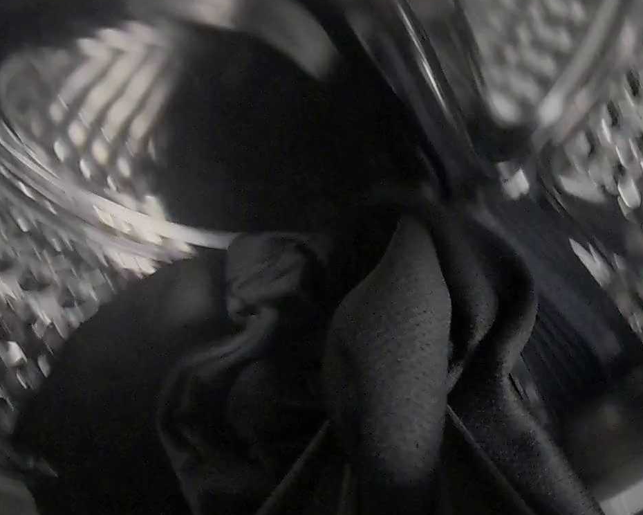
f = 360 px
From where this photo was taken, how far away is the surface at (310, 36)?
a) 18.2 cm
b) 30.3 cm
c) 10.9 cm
a

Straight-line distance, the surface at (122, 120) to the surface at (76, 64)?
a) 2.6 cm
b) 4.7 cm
b

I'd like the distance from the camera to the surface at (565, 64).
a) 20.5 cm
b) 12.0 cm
a

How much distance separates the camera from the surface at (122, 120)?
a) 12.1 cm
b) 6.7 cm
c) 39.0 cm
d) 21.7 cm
d

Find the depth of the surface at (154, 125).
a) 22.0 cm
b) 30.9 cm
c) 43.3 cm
a

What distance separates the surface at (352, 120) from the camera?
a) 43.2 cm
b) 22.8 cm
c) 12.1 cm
b

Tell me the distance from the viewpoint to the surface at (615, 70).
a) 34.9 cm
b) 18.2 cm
b

